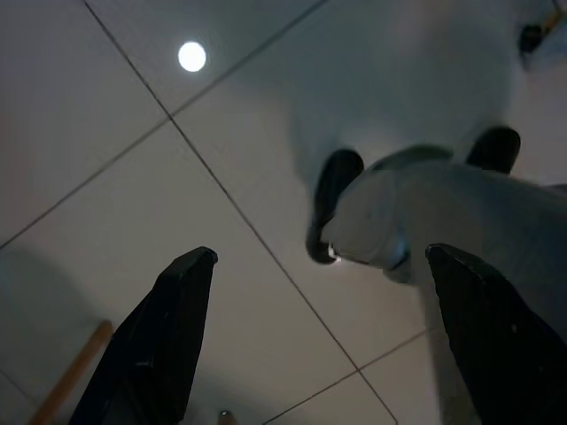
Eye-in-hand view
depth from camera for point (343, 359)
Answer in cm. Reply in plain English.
Measured from the camera, point (343, 359) is 72.0 cm away.
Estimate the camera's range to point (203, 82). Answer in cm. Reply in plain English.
The depth of point (203, 82) is 57.2 cm.
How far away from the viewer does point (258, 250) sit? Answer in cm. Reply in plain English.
The camera sees point (258, 250) at a depth of 64.6 cm.
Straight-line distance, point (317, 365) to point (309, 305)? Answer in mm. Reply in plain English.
Point (317, 365) and point (309, 305) sit about 138 mm from each other.
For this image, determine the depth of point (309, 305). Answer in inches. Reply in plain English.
Along the camera's viewing axis, point (309, 305) is 26.9 in out.
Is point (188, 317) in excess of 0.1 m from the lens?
no
